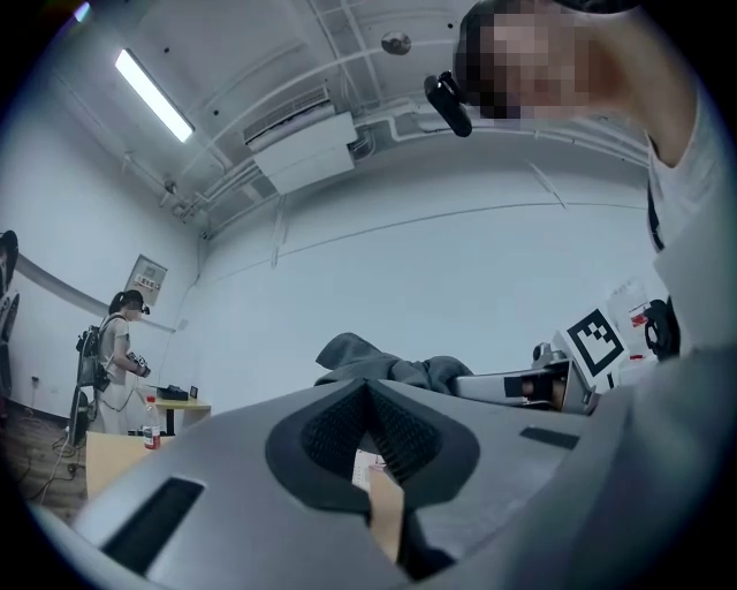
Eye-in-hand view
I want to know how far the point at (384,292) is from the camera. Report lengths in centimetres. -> Maybe 109.8 centimetres.
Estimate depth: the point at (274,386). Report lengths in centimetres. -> Roughly 105.0 centimetres from the viewpoint.
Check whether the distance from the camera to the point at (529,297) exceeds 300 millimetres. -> Yes
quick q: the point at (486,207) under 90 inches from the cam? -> Yes
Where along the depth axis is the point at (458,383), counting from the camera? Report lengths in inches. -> About 6.6 inches from the camera.
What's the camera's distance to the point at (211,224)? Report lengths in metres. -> It's roughly 2.058 metres from the lens.
